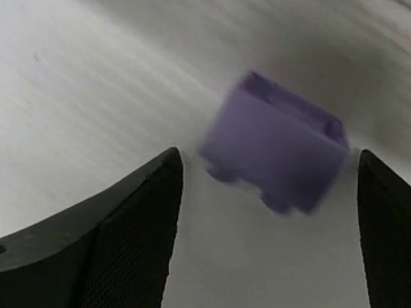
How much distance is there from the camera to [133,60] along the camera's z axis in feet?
0.497

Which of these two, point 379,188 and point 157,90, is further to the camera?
point 157,90

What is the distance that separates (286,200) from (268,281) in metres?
0.051

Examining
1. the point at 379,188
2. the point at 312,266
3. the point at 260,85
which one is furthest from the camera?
the point at 312,266

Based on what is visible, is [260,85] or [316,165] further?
[260,85]

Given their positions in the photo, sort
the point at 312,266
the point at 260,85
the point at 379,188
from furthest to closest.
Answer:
the point at 312,266 > the point at 260,85 > the point at 379,188

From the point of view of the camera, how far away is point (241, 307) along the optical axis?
166 mm

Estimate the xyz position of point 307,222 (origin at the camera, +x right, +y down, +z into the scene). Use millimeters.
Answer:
(31, 21, 154)

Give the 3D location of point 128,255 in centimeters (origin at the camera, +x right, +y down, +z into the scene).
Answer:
(-1.5, 2.0, 10.9)

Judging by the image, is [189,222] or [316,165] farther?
[189,222]

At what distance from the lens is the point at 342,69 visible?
5.50 inches

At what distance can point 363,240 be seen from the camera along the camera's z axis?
0.133 meters

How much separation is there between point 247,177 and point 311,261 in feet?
0.171

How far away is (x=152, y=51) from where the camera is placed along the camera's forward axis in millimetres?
149

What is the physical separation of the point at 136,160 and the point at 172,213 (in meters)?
0.022

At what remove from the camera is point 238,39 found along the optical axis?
0.143 m

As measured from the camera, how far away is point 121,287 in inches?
4.19

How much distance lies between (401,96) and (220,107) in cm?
5.2

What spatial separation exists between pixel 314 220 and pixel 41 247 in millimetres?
89

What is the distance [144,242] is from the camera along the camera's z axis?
0.393ft

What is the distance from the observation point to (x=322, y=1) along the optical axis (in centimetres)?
13.6

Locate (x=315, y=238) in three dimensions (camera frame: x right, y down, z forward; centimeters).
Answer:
(3.4, 2.6, 15.5)

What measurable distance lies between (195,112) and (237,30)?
2.7 cm
